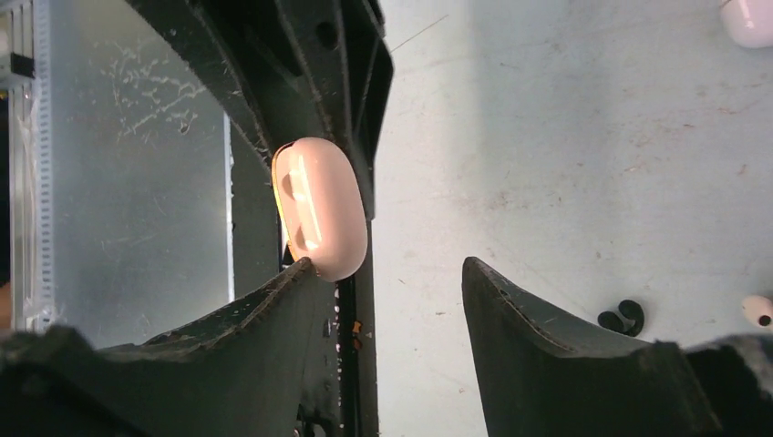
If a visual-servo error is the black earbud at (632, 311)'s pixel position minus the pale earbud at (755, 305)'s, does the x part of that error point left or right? Left
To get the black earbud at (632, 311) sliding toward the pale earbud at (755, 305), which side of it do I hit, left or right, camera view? Left
